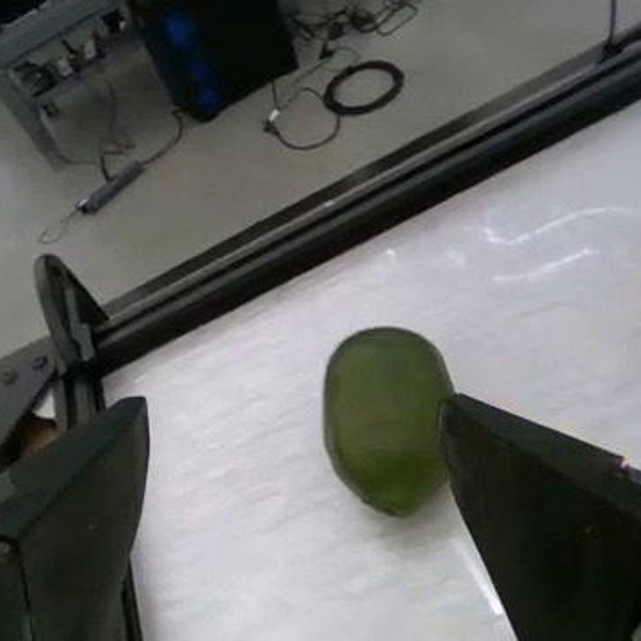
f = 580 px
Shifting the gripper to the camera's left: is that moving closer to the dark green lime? no
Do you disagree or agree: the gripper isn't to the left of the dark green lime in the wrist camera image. disagree
